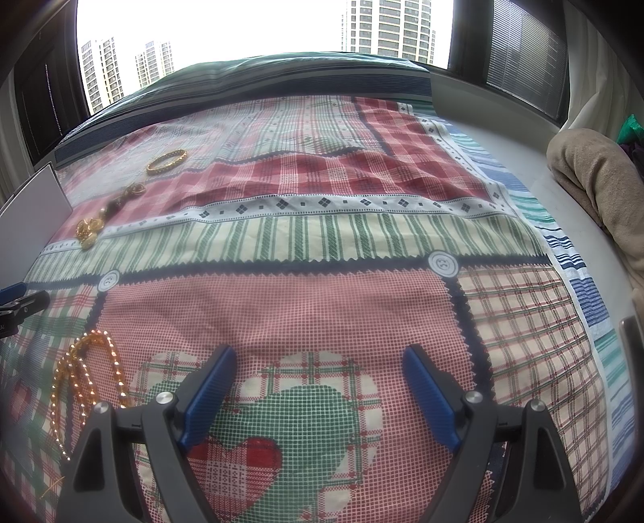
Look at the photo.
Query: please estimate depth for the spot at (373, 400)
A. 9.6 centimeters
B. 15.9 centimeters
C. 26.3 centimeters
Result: A. 9.6 centimeters
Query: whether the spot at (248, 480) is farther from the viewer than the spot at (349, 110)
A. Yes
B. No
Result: B. No
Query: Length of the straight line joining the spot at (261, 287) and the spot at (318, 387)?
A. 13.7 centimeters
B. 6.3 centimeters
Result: B. 6.3 centimeters
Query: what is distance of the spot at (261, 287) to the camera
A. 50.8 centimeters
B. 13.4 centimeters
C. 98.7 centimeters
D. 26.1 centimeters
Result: B. 13.4 centimeters
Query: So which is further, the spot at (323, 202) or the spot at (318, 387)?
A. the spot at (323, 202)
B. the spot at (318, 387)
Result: A. the spot at (323, 202)
